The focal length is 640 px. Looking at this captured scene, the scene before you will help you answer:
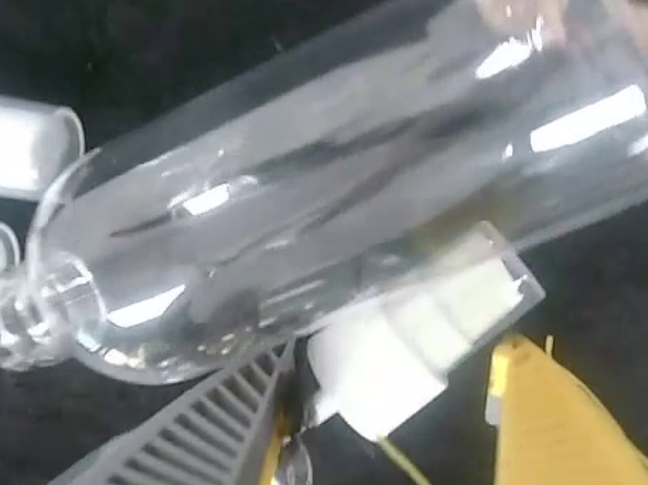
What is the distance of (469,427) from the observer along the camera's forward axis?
152 millimetres

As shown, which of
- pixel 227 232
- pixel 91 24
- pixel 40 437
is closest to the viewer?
pixel 227 232

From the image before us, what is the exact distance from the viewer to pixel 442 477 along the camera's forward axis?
0.518 ft

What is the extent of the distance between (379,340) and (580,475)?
4.2 cm

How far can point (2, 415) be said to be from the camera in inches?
6.86

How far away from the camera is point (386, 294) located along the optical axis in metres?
0.118

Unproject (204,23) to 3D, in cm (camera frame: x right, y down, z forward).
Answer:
(-2.4, -4.4, 12.9)

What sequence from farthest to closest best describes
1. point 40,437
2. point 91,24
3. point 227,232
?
point 40,437
point 91,24
point 227,232

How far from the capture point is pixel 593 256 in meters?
0.131

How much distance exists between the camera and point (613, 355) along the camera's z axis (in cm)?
13.8

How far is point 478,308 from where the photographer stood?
0.124 metres

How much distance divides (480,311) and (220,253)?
51 mm

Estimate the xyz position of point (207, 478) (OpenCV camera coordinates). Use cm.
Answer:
(-1.6, 3.2, 9.0)

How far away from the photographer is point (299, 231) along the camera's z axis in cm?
11.0

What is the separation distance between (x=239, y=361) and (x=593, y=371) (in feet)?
0.255

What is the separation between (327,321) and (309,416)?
0.020m

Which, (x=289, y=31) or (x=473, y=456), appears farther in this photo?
(x=473, y=456)

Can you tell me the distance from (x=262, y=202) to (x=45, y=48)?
0.214ft

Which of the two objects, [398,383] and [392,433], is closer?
[398,383]

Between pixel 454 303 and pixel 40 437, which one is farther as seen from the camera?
pixel 40 437

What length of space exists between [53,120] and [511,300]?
3.79 inches

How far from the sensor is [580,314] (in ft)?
0.447

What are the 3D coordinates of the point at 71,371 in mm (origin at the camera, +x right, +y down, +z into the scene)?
(-63, 32, 166)
